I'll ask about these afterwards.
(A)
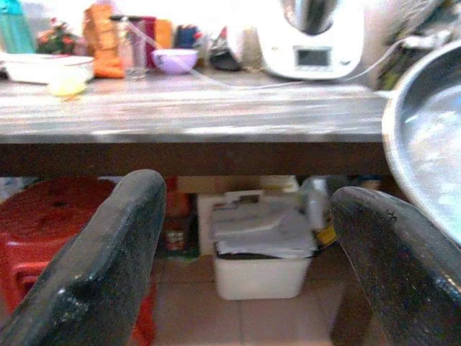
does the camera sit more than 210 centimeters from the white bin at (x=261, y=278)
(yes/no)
No.
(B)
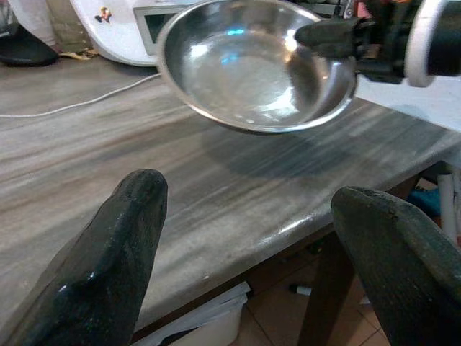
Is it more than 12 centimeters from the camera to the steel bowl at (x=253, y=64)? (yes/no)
Yes.
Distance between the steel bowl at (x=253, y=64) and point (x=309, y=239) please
Approximately 16.8 centimeters.
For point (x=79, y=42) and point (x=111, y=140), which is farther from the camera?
Point (x=79, y=42).
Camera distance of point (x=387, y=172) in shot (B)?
Approximately 23.9 centimeters.
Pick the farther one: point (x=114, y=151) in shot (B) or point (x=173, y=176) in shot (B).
Point (x=114, y=151) in shot (B).
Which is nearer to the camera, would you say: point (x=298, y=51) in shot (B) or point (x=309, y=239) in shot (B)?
Point (x=309, y=239) in shot (B).
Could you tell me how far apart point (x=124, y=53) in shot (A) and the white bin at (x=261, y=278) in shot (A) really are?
Approximately 77.1 centimeters.
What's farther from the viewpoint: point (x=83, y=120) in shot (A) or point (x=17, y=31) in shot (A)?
Point (x=17, y=31) in shot (A).
